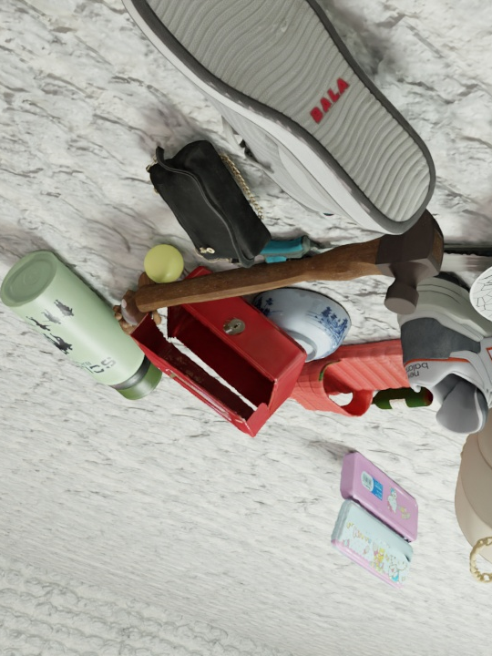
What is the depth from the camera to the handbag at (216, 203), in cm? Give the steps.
Edge pixels: (162, 148), (243, 266)
Actual size parallel to the image plane ≈ 12.4 cm
Size in the image = sqrt((243 - 162)^2 + (266 - 148)^2) = 143 px
Focal length ≈ 840 px
Depth = focal length * actual size / size in the image = 840 * 12.4 / 143 = 72.8 cm
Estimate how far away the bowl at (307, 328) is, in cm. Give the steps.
Edge pixels: (266, 291), (328, 355)
Actual size parallel to the image plane ≈ 9.8 cm
Size in the image = sqrt((328 - 266)^2 + (355 - 291)^2) = 89 px
Depth = focal length * actual size / size in the image = 840 * 9.8 / 89 = 92.5 cm
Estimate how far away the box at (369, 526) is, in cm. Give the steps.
Edge pixels: (348, 453), (399, 585)
Actual size parallel to the image plane ≈ 21.4 cm
Size in the image = sqrt((399 - 348)^2 + (585 - 453)^2) = 142 px
Depth = focal length * actual size / size in the image = 840 * 21.4 / 142 = 126.6 cm
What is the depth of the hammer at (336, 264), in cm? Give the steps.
Edge pixels: (136, 316), (443, 235)
Actual size parallel to the image plane ≈ 28.6 cm
Size in the image = sqrt((443 - 136)^2 + (316 - 235)^2) = 318 px
Depth = focal length * actual size / size in the image = 840 * 28.6 / 318 = 75.5 cm
